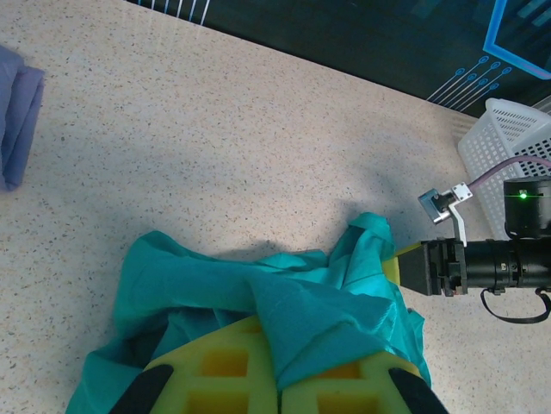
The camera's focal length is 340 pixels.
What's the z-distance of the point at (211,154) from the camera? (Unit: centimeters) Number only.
43.2
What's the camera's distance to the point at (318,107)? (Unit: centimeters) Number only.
56.2
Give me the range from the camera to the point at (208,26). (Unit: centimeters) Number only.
52.7
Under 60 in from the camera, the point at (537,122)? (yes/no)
Yes
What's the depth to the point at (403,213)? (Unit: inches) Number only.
21.6
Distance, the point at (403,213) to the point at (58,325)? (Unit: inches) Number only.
19.1
